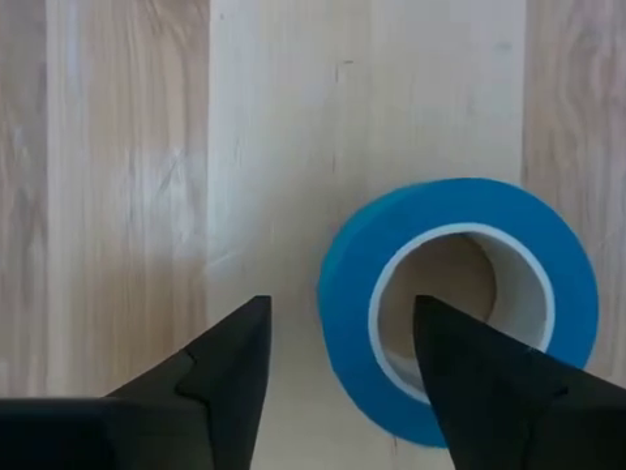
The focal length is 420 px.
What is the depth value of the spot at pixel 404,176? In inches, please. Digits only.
4.6
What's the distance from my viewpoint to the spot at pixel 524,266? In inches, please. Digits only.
3.9
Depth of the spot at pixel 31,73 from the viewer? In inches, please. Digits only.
4.4
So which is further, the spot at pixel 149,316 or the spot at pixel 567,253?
spot at pixel 149,316
